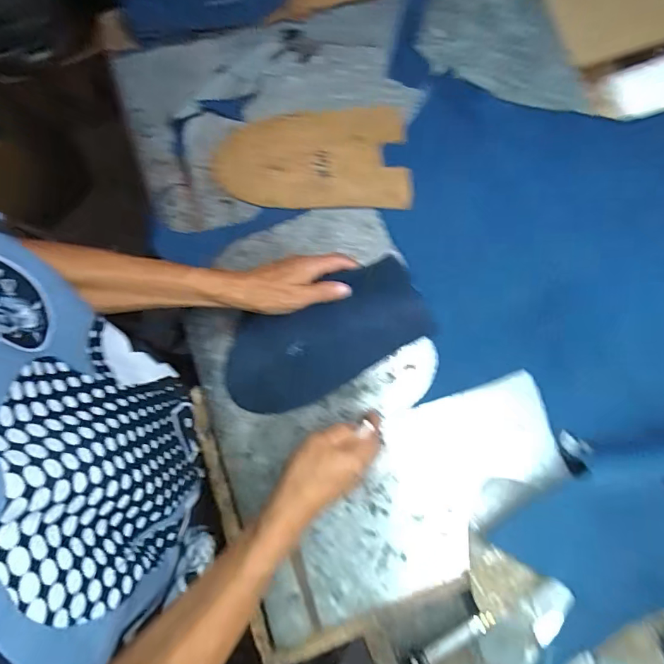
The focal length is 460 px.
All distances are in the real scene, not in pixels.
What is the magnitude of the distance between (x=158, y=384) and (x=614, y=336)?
1.854ft

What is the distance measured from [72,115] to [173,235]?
125.0cm

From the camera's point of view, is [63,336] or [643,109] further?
[643,109]

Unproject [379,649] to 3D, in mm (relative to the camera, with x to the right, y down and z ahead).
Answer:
(55, 367, 545)

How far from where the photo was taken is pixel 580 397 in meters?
0.584

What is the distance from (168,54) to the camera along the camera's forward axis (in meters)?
0.616

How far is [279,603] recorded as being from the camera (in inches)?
20.03

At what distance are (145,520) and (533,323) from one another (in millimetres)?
527

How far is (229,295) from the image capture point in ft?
1.581

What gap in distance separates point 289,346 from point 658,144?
58.0 cm

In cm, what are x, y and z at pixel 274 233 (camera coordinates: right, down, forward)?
(-7.6, -12.8, 59.2)

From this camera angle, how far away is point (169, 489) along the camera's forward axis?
40.0 cm

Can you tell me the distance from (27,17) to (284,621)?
1542 mm

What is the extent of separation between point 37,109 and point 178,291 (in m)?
1.346

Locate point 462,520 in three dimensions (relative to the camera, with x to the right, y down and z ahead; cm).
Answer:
(15.4, 22.2, 55.1)

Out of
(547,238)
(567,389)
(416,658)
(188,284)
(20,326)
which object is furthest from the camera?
(547,238)

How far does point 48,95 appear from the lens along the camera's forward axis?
4.491ft

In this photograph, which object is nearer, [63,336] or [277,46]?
[63,336]

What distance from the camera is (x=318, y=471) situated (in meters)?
0.442

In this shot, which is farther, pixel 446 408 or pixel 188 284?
pixel 446 408

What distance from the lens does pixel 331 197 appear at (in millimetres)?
599

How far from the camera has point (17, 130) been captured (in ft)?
4.614

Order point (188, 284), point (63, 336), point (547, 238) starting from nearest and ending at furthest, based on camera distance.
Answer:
point (63, 336) → point (188, 284) → point (547, 238)
